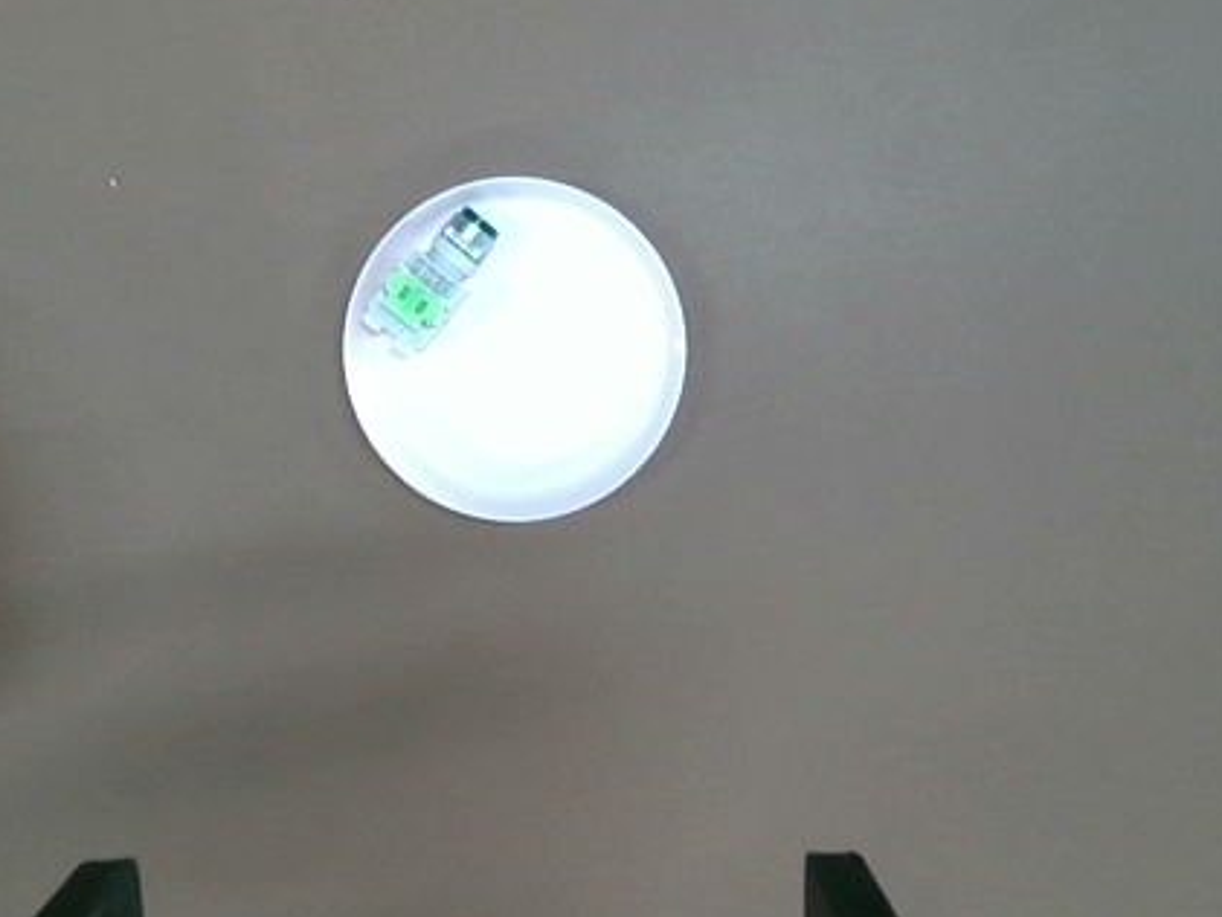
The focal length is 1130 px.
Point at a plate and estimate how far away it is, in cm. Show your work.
Pixel: (538, 399)
Edges: (343, 349), (686, 349)
Apparent span = 686 − 343 = 343 px
Actual span ≈ 18.6 cm
Distance from the camera = focal length × actual span ÷ apparent span = 1130 × 18.6 ÷ 343 = 61.3 cm
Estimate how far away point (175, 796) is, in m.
0.653
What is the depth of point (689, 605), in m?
0.635
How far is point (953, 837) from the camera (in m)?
0.648
